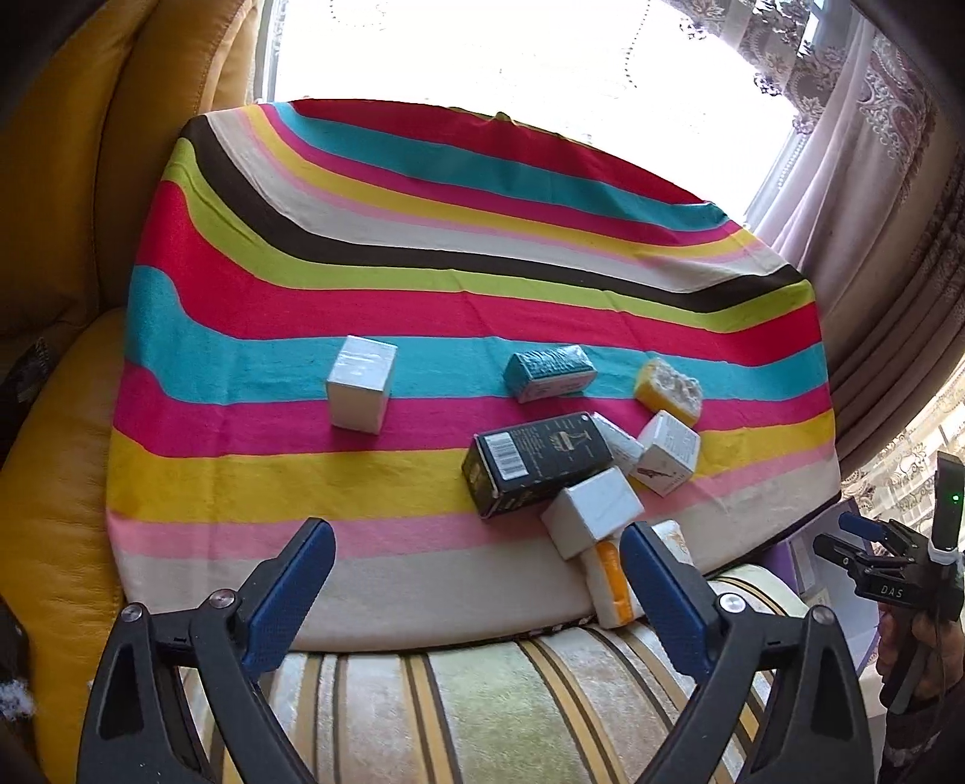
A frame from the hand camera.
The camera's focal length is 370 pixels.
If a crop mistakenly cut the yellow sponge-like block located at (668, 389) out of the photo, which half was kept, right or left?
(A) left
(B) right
A
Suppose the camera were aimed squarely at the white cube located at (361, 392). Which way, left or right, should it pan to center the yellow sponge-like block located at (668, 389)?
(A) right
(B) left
A
